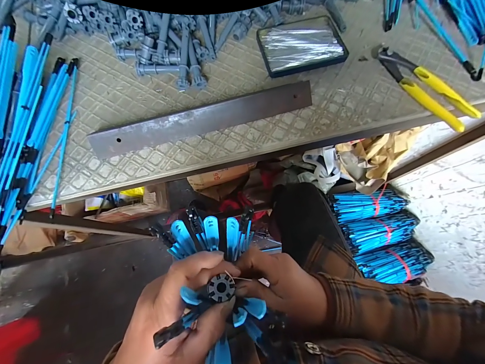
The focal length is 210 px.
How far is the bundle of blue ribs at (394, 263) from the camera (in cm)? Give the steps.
Edges: (363, 275), (431, 253)
Actual size across the line of sight ≈ 27.0 cm
Size in pixels = √((431 − 363)² + (275 − 253)²) = 71 px
Distance from the camera = focal length × actual size ÷ size in pixels = 210 × 27.0 ÷ 71 = 79.9 cm
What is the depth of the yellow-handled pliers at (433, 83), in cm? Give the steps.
Edges: (381, 46), (474, 118)
Actual size across the line of sight ≈ 17.7 cm
Size in pixels = √((474 − 381)² + (118 − 46)²) = 118 px
Distance from the camera = focal length × actual size ÷ size in pixels = 210 × 17.7 ÷ 118 = 31.5 cm
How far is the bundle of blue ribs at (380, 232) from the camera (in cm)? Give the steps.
Edges: (346, 240), (420, 220)
Actual size across the line of sight ≈ 30.3 cm
Size in pixels = √((420 − 346)² + (240 − 220)²) = 77 px
Distance from the camera = focal length × actual size ÷ size in pixels = 210 × 30.3 ÷ 77 = 82.6 cm
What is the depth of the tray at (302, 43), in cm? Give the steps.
Edges: (261, 54), (341, 37)
Actual size across the line of sight ≈ 13.3 cm
Size in pixels = √((341 − 261)² + (54 − 37)²) = 82 px
Distance from the camera = focal length × actual size ÷ size in pixels = 210 × 13.3 ÷ 82 = 34.1 cm
